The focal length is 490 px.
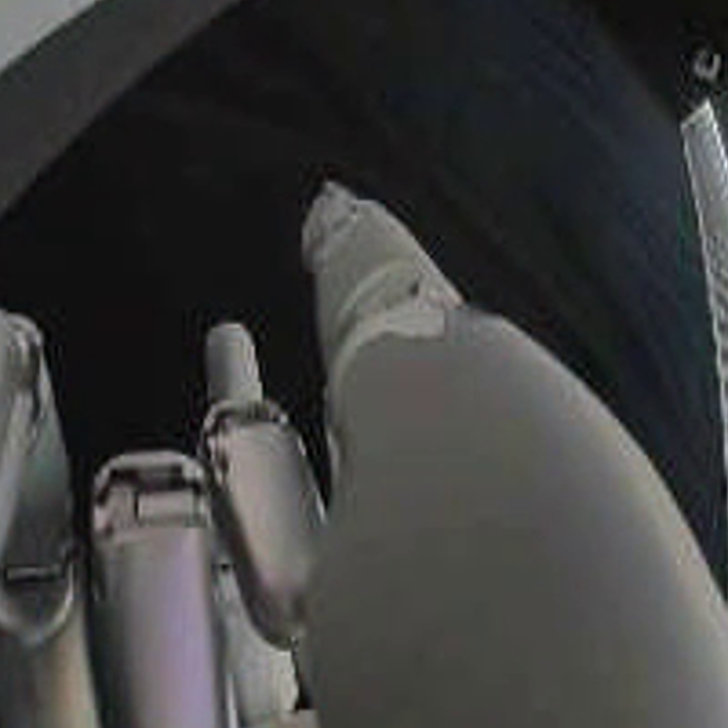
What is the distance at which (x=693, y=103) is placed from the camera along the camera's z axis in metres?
2.556

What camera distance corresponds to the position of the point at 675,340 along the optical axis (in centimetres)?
147.6

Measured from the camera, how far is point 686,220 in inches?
77.00

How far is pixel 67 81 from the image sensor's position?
10.55 inches

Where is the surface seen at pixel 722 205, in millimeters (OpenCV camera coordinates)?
(1771, -670, 2027)

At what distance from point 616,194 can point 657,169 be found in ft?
2.000

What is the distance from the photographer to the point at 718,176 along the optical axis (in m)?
2.135

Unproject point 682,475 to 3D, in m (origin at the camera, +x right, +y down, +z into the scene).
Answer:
(0.940, 0.246, 1.251)

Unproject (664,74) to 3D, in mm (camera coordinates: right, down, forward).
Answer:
(1822, -1465, 2520)

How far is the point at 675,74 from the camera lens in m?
2.499

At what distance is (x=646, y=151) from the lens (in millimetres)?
1946

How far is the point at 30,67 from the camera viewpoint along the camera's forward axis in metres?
0.222

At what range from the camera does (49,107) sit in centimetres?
26.4
